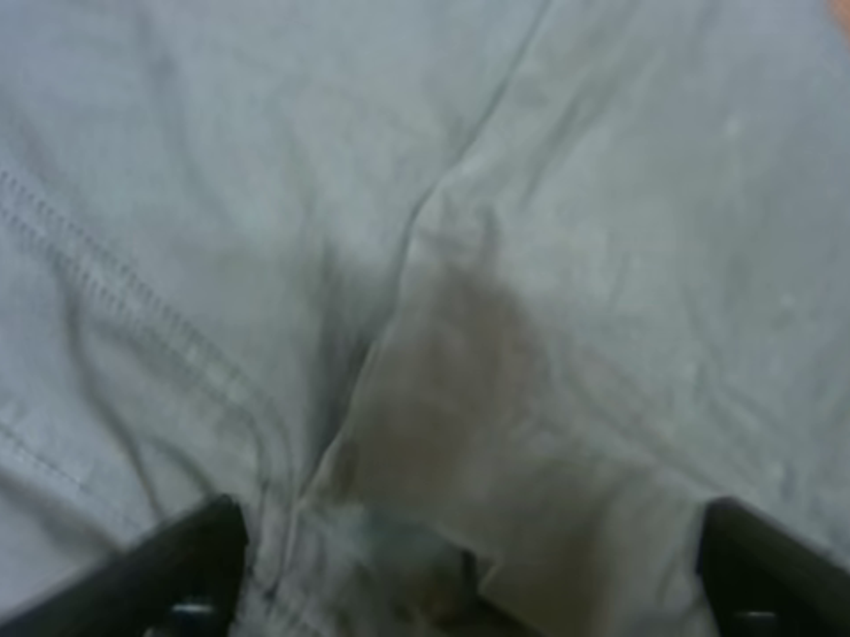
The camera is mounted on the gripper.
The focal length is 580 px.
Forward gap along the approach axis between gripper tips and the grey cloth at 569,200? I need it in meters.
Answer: 0.095 meters more.
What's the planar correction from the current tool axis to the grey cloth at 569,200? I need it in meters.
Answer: Shift 0.028 meters right and 0.032 meters up.
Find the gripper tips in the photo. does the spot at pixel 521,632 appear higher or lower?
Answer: The spot at pixel 521,632 is lower in the photo.
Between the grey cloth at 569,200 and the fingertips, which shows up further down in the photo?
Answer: The fingertips are further down in the photo.
